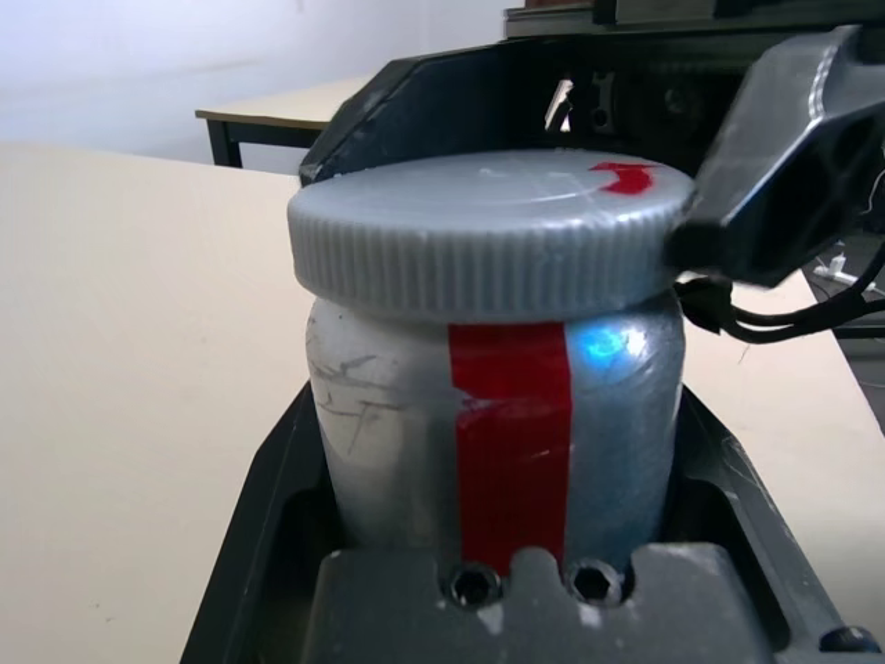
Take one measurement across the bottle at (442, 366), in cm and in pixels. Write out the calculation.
True size ≈ 5.2 cm
Edge pixels: (310, 374), (684, 352)
Size in the image = sqrt((684 - 310)^2 + (374 - 352)^2) = 375 px
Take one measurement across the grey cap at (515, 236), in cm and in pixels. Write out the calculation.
True size ≈ 4.7 cm
Edge pixels: (292, 243), (667, 232)
Size in the image = sqrt((667 - 292)^2 + (243 - 232)^2) = 375 px
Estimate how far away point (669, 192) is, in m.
0.070
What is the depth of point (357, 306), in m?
0.067
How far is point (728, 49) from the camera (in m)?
0.113
